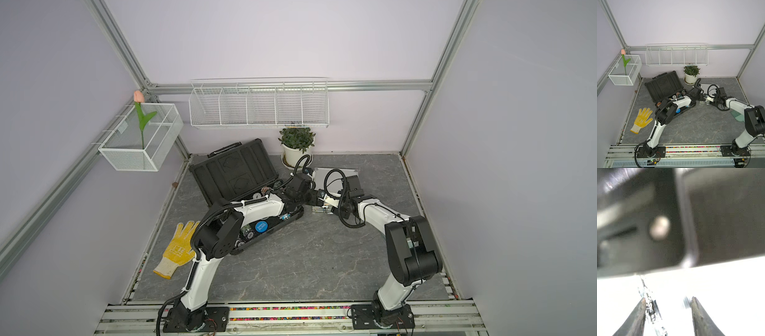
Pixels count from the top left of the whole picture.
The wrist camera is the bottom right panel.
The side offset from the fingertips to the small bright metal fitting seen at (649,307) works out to 18 mm left.
